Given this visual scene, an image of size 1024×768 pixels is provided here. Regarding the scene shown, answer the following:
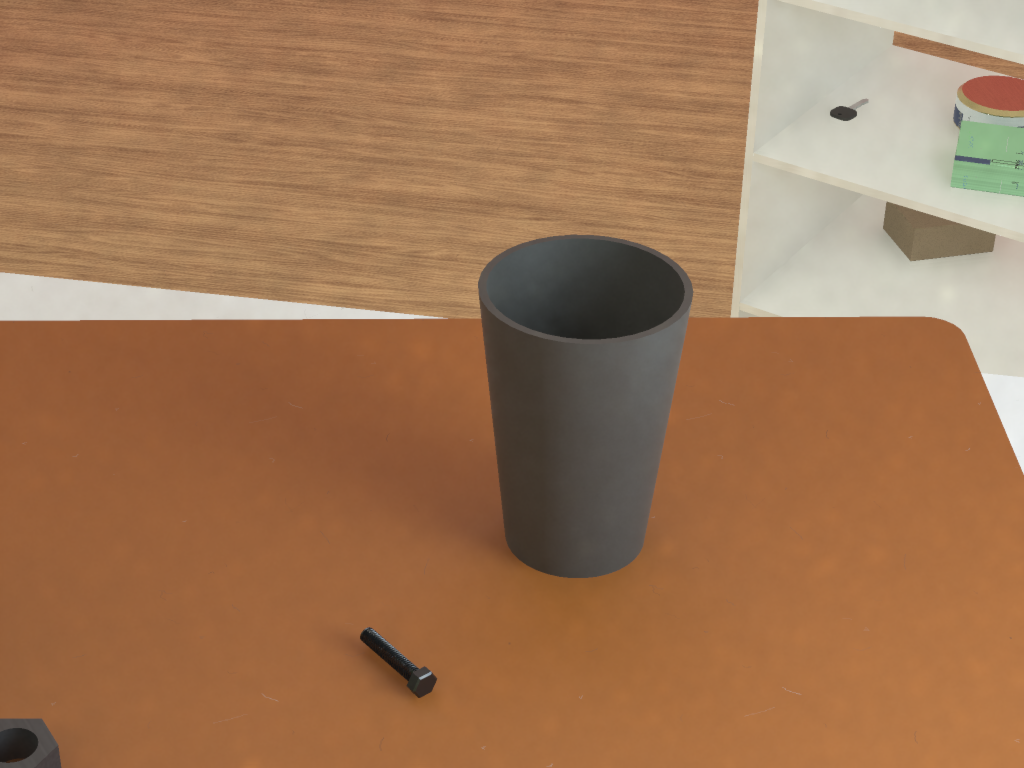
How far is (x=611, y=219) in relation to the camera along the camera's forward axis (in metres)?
2.47

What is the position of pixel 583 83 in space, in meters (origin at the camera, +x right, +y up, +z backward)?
(0.096, 0.404, -2.784)

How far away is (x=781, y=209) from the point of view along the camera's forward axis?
1995 millimetres

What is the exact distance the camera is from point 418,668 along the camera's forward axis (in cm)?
72.1

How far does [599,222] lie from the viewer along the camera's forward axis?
245.9 cm

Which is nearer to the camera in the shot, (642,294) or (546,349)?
(546,349)

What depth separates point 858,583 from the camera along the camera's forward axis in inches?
30.56

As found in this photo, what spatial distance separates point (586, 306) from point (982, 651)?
0.630 feet

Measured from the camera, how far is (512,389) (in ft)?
2.40

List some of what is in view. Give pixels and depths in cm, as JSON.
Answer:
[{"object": "cup", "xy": [580, 393], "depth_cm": 71.9}]

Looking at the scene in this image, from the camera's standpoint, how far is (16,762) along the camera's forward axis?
0.67m

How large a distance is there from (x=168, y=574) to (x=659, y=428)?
0.19 m

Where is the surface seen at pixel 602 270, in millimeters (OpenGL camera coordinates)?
(34, 42, -772)

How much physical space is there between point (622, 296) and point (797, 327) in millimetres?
179

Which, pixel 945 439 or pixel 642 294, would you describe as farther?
pixel 945 439

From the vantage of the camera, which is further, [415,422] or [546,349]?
[415,422]

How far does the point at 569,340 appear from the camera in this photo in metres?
0.71

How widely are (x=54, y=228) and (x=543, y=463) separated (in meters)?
1.78
